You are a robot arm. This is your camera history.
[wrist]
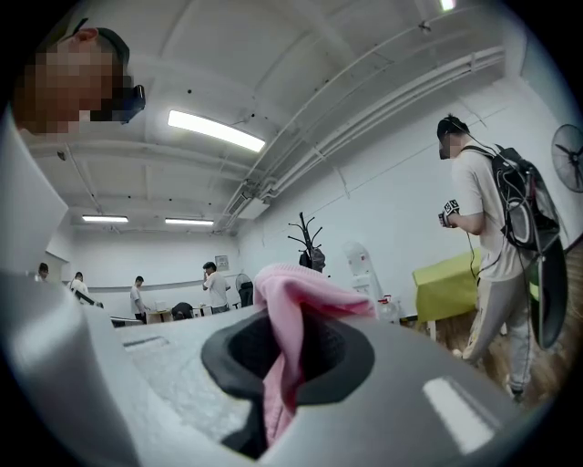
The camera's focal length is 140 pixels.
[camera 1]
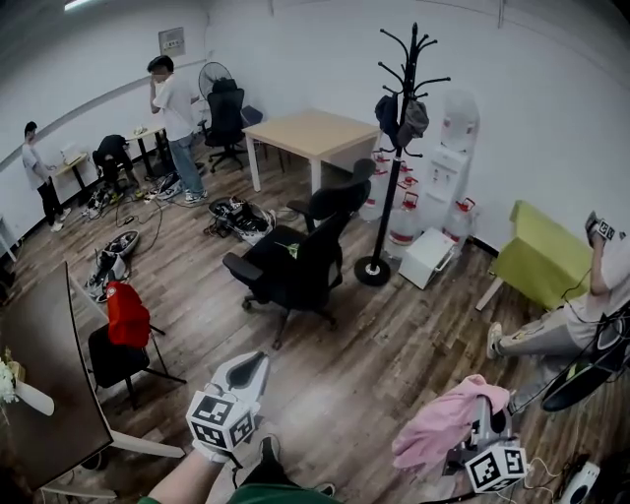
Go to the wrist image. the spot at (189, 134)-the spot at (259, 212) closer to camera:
the spot at (189, 134)
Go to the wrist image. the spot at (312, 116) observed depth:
2.1 meters
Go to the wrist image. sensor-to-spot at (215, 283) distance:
2.5 meters
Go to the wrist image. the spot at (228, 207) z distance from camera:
3.5 meters
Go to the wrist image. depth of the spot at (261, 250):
4.1 meters
